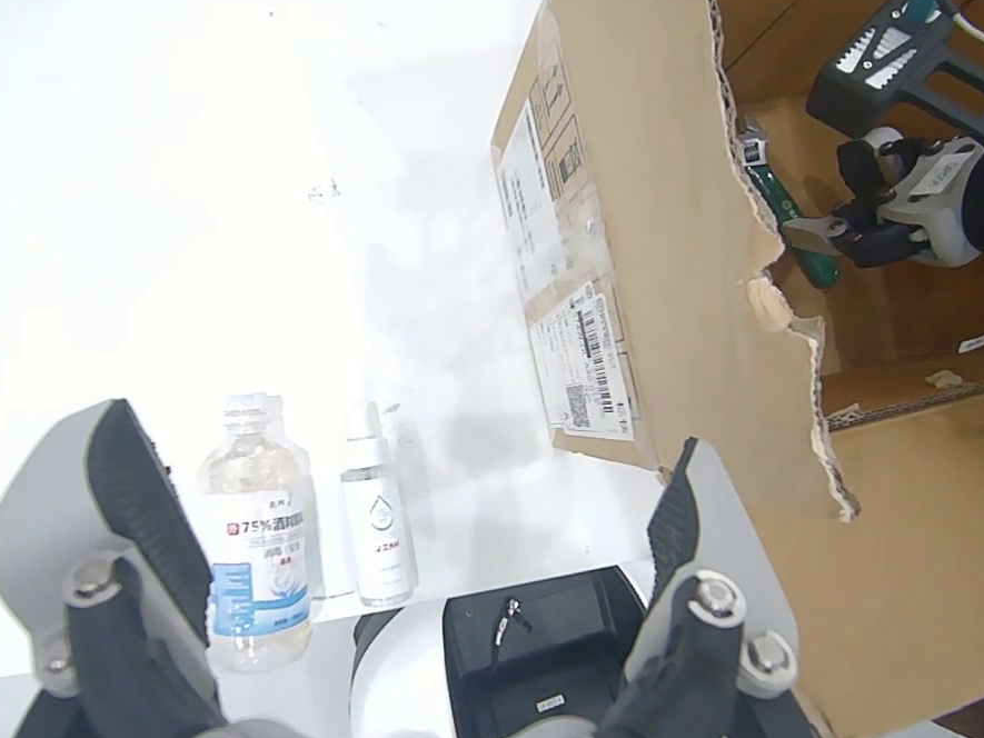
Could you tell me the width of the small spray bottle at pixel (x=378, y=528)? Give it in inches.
1.5 inches
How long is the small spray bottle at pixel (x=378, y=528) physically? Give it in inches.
5.7 inches
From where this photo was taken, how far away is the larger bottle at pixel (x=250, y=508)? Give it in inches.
13.1 inches
